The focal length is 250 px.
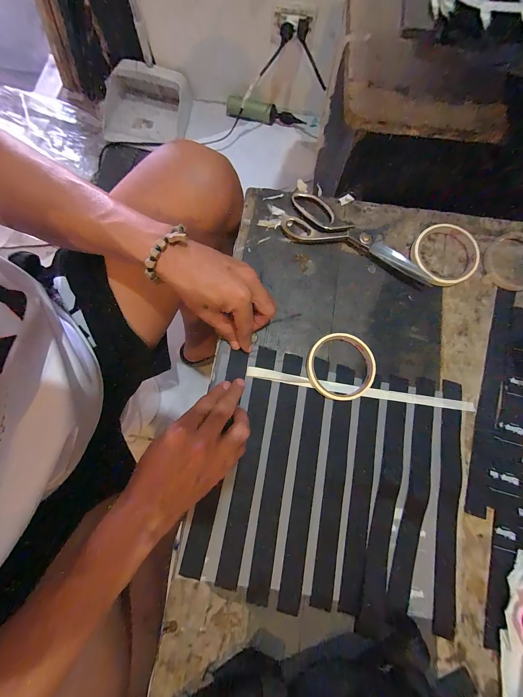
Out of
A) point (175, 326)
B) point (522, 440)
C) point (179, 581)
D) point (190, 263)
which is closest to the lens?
point (190, 263)

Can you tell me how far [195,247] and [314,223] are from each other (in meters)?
0.19

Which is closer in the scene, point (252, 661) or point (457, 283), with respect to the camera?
point (252, 661)

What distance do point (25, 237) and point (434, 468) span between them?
693 mm

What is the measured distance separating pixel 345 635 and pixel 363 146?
0.70 meters

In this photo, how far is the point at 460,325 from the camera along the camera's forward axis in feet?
1.16

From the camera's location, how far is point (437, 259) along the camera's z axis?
370 millimetres

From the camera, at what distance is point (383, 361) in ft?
1.12

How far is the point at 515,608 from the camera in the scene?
0.28 meters

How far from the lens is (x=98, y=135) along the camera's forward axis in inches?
34.17

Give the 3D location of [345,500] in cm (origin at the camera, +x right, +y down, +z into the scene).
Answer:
(10.8, 19.8, 32.2)

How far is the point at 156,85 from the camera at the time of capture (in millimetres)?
818

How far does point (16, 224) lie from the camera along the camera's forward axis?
27.2 cm

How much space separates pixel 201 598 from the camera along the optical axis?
0.914ft

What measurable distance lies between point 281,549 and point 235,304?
0.30 meters

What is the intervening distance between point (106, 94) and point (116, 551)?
1.36 metres

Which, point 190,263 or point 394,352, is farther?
point 394,352

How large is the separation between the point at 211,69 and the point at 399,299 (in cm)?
118.0

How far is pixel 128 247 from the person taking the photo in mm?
248

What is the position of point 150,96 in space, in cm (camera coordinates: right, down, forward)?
(-37.9, -86.5, 85.3)

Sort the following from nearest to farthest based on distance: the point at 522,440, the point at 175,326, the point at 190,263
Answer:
the point at 190,263
the point at 522,440
the point at 175,326

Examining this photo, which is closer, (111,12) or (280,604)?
(280,604)

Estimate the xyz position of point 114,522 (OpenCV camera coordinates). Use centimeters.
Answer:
(-13.0, 15.4, 22.1)
